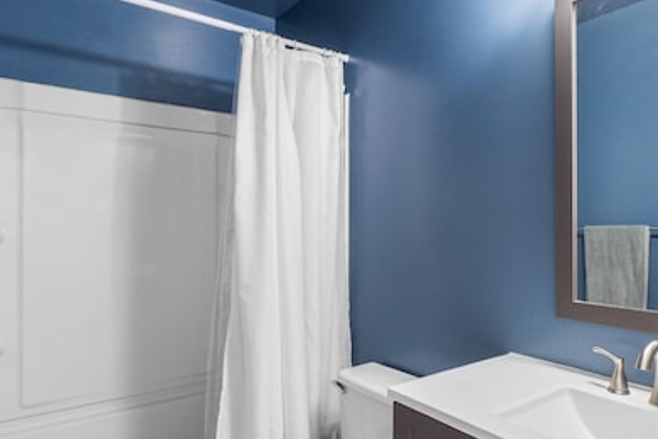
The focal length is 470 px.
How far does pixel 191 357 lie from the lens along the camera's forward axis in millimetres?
2571

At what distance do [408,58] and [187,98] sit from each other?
1418mm

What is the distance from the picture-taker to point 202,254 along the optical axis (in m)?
2.63

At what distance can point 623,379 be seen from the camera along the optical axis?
41.5 inches

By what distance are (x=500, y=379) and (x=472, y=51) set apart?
42.0 inches

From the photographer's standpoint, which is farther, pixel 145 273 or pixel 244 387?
pixel 145 273

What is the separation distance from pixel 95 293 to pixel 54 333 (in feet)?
0.75

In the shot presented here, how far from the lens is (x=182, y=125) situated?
258 centimetres

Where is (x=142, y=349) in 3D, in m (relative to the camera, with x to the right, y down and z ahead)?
(-0.91, 0.65, 2.47)

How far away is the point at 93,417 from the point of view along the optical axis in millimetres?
2337

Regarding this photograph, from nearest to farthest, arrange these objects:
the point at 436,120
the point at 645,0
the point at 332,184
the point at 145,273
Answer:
the point at 645,0 < the point at 436,120 < the point at 332,184 < the point at 145,273

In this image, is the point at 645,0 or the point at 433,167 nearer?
the point at 645,0

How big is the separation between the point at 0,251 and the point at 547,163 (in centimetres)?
225

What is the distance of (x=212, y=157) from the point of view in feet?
8.74

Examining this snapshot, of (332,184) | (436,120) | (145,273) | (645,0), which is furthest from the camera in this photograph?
(145,273)

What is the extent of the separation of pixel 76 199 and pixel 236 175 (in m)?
0.97

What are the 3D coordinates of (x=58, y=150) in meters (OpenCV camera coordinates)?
(-1.21, -0.31, 2.34)

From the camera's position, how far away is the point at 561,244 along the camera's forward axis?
1.27m

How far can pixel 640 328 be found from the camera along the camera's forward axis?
3.56 ft

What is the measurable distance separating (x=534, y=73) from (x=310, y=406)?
1556mm

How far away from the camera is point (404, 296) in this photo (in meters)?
1.86

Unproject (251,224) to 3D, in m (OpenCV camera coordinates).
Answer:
(-0.28, 0.02, 1.83)
